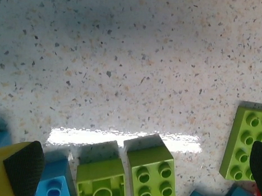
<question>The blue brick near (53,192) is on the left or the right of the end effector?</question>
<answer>Left</answer>
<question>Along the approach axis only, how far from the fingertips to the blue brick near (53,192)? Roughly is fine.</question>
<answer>0.02 m</answer>
